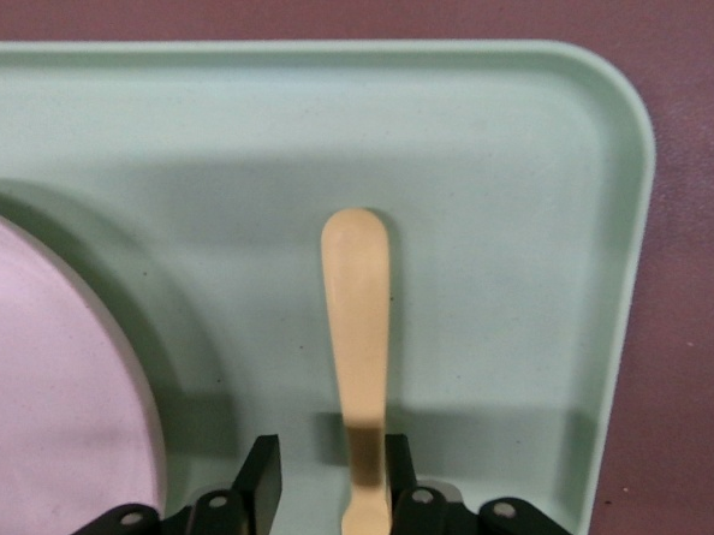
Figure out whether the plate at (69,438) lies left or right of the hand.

Left

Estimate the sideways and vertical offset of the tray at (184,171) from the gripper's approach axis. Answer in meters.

Left 0.050 m, then up 0.101 m

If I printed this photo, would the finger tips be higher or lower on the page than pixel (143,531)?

Higher

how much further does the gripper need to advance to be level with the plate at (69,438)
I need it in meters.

0.026 m

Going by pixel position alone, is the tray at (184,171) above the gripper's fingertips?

Yes

